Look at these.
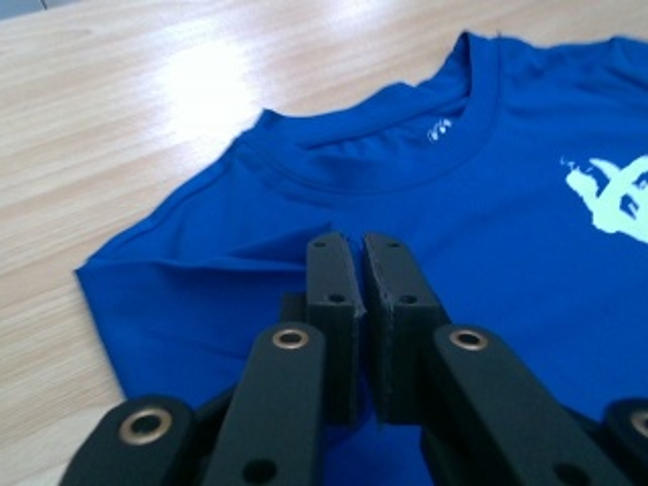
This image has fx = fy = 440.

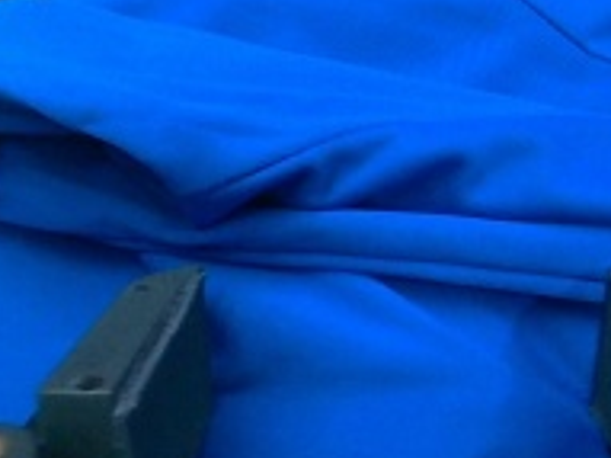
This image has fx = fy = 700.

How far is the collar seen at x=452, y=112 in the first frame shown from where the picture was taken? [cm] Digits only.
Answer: 21.6
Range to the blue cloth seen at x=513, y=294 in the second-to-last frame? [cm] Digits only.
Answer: 16.1
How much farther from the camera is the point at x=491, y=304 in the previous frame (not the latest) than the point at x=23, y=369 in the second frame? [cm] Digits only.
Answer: 6.2
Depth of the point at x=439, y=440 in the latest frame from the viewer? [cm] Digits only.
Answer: 8.4
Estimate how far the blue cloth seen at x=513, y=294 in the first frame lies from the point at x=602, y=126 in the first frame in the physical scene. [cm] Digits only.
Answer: 11.5
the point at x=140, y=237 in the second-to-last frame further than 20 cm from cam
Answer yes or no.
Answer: No.
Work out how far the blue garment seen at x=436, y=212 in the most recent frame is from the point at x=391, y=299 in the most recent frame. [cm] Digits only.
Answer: 1.4
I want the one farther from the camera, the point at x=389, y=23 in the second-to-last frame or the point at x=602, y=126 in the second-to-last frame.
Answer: point at x=389, y=23 in the second-to-last frame
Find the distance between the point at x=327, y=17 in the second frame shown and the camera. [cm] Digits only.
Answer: 12.6
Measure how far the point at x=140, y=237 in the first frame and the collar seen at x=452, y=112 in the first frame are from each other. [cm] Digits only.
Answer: 15.5
